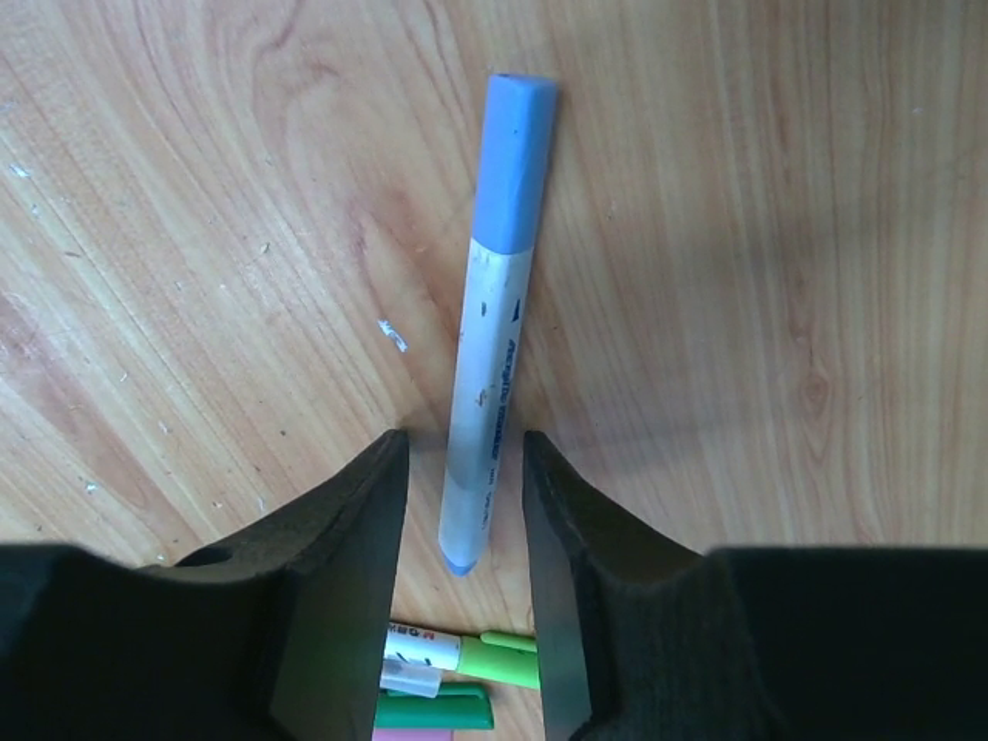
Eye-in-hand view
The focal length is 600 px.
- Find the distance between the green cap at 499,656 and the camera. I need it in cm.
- Roughly 18.7 centimeters
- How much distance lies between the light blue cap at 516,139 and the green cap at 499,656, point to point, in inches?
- Roughly 6.1 inches
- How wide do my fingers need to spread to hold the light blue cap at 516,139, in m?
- Roughly 0.012 meters
